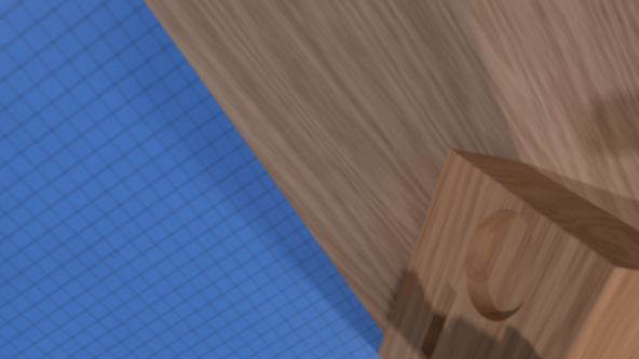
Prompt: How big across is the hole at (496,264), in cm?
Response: 4.8

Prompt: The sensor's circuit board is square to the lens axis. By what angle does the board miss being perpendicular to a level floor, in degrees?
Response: 67

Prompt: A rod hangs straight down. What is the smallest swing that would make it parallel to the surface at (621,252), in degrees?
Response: 0

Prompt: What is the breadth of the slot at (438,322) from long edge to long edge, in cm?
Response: 1.1

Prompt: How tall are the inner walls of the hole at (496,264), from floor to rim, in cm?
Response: 1.2

